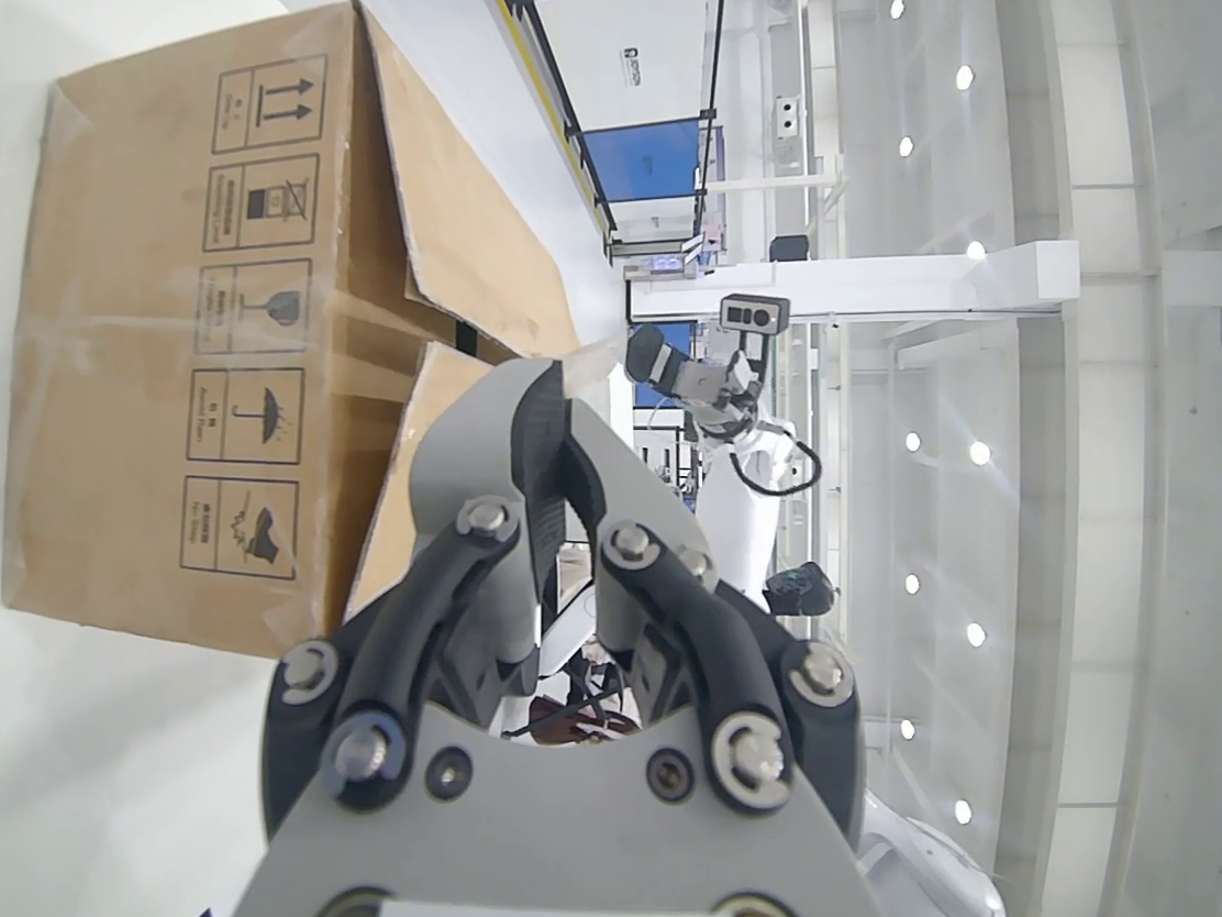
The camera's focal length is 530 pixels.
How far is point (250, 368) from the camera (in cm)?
18.1
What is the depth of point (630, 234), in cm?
622.7
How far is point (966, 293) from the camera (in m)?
4.63
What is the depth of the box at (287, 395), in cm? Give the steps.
Real span ≈ 23.2 cm
Edges: (253, 652), (341, 5)
Span in the image = √((341 - 253)² + (652 - 5)²) = 653 px
Distance = focal length × real span / span in the image = 530 × 23.2 / 653 = 18.8 cm
